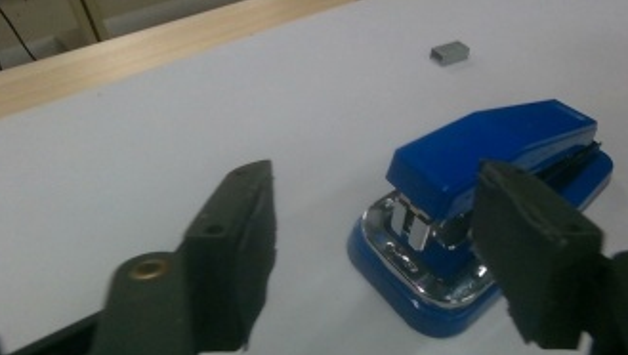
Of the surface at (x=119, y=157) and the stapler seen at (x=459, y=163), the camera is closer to the stapler seen at (x=459, y=163).
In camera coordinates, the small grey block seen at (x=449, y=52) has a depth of 26.9 cm.
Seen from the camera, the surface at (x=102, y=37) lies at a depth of 128.2 cm.
